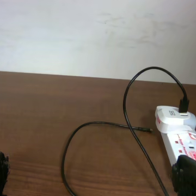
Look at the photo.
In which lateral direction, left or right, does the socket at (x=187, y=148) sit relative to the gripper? Pretty sure it's right.
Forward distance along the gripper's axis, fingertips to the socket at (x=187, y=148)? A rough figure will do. 17 cm or so.
